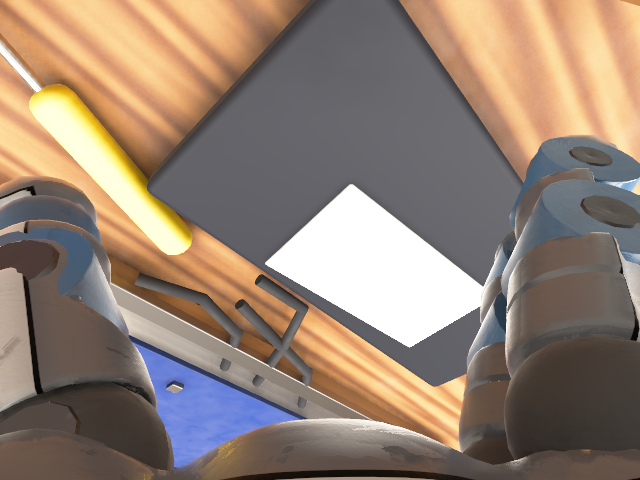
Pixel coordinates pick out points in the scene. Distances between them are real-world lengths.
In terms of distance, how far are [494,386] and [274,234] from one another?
0.263 m

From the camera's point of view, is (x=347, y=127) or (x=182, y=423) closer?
(x=347, y=127)

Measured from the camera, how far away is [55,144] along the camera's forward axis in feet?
1.009

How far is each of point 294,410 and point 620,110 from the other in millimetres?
499

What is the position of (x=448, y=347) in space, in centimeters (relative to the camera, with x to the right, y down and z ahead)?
(14.5, 12.2, 44.3)

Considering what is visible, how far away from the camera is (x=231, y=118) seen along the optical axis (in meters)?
0.264

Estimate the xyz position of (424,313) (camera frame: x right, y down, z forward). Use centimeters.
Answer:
(10.6, 7.5, 39.8)

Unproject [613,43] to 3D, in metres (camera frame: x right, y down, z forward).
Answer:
(0.203, -0.136, 0.271)

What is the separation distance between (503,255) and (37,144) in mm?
346

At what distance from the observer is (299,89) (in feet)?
0.829

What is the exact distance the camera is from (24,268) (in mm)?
71

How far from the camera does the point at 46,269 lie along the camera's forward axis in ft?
0.234

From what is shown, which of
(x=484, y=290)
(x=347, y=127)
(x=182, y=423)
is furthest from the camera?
(x=182, y=423)

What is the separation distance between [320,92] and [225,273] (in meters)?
0.221

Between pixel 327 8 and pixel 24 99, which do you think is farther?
pixel 24 99

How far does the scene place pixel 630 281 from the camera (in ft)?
0.198

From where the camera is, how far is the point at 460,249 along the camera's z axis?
0.347 m

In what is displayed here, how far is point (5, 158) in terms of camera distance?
1.030 ft

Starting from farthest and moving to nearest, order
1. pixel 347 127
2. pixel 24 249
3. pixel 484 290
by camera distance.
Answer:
pixel 347 127 > pixel 484 290 > pixel 24 249

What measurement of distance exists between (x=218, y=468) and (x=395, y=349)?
43.0 centimetres

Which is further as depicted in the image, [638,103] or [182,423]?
[182,423]

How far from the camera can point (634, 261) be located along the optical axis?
0.063 metres

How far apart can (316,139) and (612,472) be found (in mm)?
257
